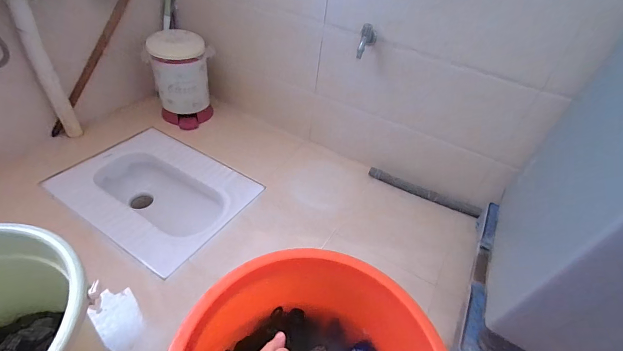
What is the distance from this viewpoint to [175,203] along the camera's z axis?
3.871ft

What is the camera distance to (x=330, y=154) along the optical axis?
1271mm

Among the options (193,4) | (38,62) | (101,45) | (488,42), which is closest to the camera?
(488,42)

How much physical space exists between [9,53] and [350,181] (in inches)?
45.85

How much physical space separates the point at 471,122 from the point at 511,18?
291mm

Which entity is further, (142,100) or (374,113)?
(142,100)

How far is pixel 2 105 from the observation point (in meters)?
1.01

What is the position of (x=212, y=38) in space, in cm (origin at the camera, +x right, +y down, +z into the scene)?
(-43.0, -59.4, 136.0)

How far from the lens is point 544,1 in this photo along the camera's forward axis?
742 mm

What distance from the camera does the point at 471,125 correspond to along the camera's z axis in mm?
978

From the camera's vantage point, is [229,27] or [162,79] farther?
[229,27]

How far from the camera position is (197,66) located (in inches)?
47.54

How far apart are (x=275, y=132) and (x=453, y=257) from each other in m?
0.83

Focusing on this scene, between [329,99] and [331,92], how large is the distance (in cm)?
3.4

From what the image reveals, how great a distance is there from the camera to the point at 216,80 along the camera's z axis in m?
1.42

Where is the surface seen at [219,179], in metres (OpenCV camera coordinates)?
(-0.333, 0.016, 1.138)

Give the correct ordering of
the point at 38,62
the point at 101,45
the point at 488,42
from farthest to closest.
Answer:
the point at 101,45
the point at 38,62
the point at 488,42

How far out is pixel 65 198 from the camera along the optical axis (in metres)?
0.96

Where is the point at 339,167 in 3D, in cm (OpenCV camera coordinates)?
(11.0, -3.2, 124.5)

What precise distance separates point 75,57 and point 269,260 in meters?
1.12

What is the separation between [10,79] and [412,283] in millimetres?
1391

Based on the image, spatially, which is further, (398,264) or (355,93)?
(355,93)

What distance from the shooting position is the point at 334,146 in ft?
4.12
